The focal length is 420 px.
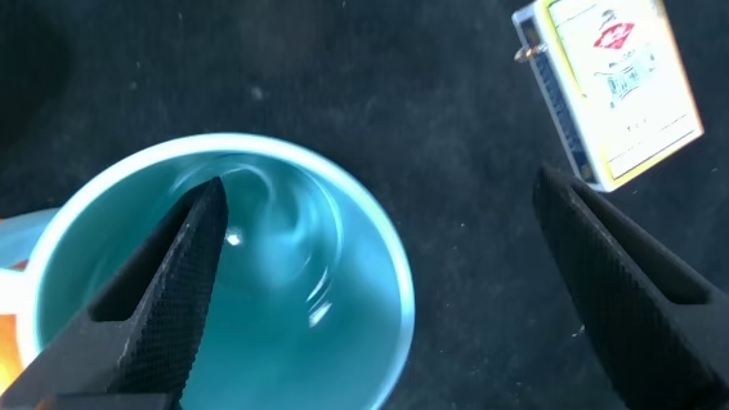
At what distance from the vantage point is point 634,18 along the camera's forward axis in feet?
0.649

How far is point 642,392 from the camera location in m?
0.081

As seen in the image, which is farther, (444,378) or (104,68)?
(444,378)

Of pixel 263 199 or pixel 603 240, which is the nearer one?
pixel 603 240

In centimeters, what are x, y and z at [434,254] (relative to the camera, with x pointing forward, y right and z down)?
(20.3, 3.4, 2.4)

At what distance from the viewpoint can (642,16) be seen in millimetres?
199

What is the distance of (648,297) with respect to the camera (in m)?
0.079

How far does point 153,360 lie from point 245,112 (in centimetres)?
11.8

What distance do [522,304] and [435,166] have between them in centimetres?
8.7

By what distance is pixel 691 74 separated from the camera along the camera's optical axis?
230 millimetres

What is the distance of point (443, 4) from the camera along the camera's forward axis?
19.0 cm

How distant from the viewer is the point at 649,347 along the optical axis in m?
0.079

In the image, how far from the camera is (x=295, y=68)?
0.176 meters

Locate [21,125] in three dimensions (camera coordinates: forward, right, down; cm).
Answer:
(15.1, -13.1, -3.0)

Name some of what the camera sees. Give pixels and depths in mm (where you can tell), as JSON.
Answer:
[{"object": "card box", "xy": [612, 79], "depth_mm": 199}, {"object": "blue cup", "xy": [218, 285]}]

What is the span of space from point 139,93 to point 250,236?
0.072 metres

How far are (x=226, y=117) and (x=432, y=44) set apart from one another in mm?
98
